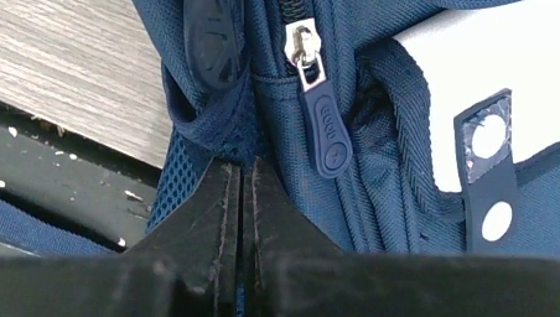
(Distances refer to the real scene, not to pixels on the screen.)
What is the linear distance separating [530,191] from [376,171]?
66 millimetres

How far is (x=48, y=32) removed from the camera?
0.238 m

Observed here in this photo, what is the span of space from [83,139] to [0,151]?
0.134 feet

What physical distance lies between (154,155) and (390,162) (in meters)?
0.145

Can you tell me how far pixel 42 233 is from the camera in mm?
271

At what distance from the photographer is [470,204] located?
0.578 feet

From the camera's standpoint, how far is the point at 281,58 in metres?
0.135

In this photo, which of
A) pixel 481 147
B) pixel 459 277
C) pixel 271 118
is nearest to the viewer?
pixel 459 277

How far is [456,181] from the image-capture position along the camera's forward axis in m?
0.171

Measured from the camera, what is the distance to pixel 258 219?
0.096 m

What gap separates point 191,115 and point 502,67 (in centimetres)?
9.7

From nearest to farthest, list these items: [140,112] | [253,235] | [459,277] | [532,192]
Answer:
[459,277] < [253,235] < [532,192] < [140,112]

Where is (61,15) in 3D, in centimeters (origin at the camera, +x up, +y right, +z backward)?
(6.6, -10.1, -23.6)

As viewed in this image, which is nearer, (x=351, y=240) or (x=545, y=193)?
(x=351, y=240)

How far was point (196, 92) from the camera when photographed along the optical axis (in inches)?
4.98

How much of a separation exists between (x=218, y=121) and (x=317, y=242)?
0.158ft

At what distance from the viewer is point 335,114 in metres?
0.144

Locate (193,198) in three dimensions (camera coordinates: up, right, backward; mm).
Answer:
(-8, -17, -107)

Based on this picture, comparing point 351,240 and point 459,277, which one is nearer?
point 459,277

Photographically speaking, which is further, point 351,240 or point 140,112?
point 140,112

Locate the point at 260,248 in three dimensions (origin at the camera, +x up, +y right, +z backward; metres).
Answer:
(-0.014, -0.003, -0.083)

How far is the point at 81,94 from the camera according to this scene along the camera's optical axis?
9.92 inches
